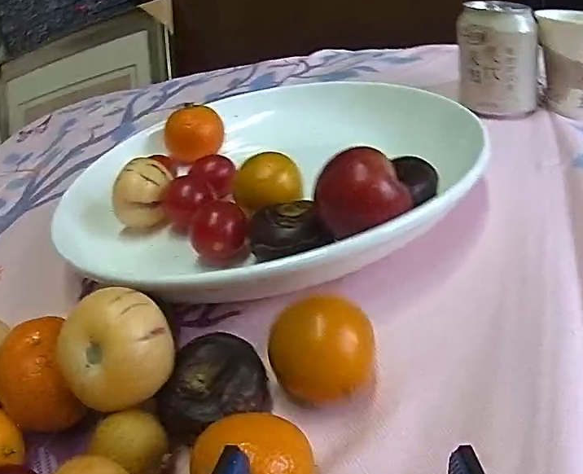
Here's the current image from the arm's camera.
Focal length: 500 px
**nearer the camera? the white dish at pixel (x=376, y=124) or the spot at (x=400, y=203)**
Looks like the spot at (x=400, y=203).

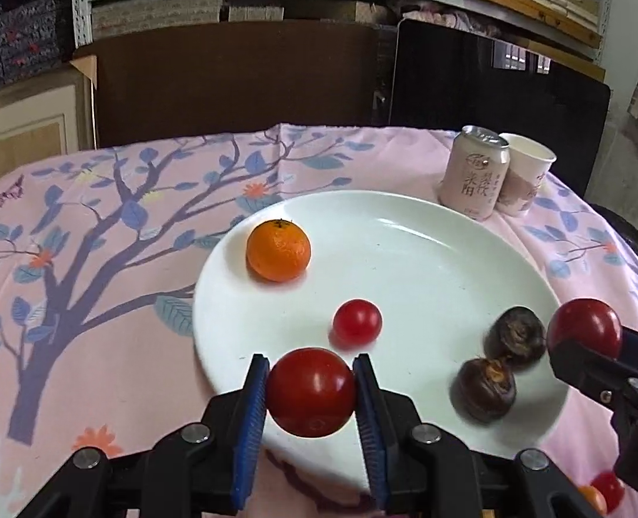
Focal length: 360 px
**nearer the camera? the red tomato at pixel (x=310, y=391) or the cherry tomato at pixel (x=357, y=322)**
Looks like the red tomato.

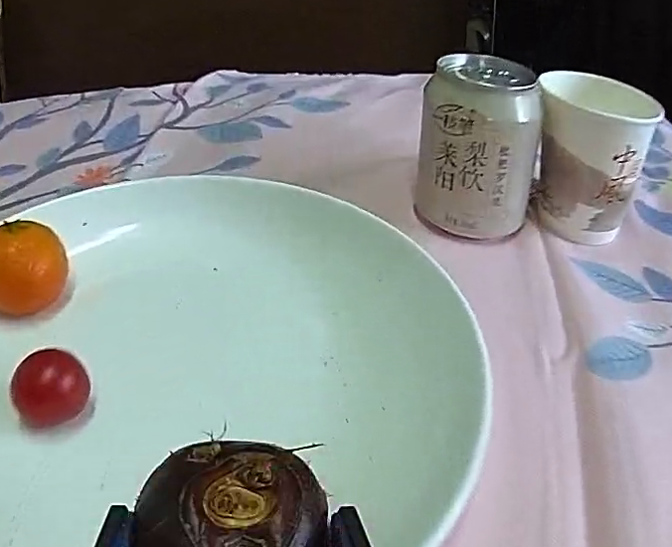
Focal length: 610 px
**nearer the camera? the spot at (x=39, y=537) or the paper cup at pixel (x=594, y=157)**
Looks like the spot at (x=39, y=537).

